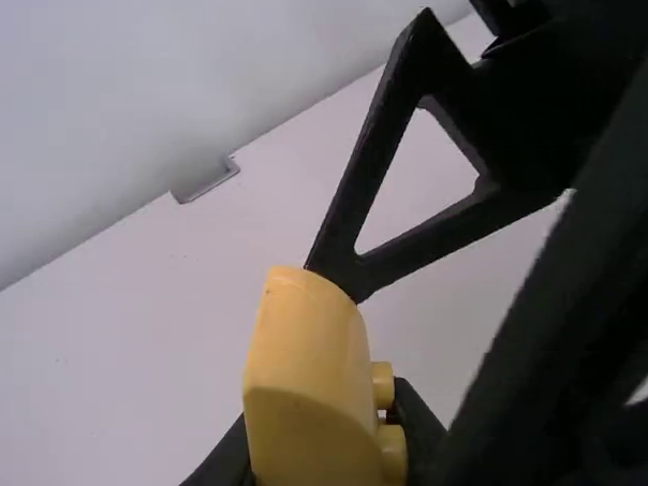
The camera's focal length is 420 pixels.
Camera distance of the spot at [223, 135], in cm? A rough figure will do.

43 centimetres.

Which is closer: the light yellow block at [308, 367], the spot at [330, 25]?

The light yellow block at [308, 367] is closer to the camera.

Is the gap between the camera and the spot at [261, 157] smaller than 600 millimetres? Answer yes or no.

Yes

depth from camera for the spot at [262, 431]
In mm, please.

About 64 millimetres from the camera.

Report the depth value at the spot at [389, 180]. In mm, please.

358 millimetres.

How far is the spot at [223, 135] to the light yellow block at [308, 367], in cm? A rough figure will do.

About 40 centimetres.

